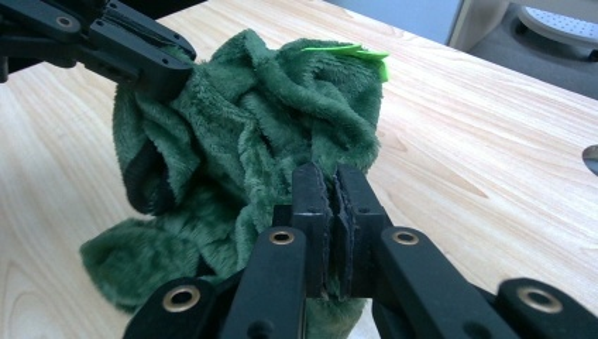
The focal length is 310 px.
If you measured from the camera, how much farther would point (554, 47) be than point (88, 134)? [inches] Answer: by 44.3 inches
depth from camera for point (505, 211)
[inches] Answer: Point (505, 211) sits about 8.9 inches away.
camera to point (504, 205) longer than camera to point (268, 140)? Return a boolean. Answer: true
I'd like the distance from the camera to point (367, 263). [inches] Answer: About 2.8 inches.
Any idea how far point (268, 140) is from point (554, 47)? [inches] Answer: That's roughly 72.8 inches.
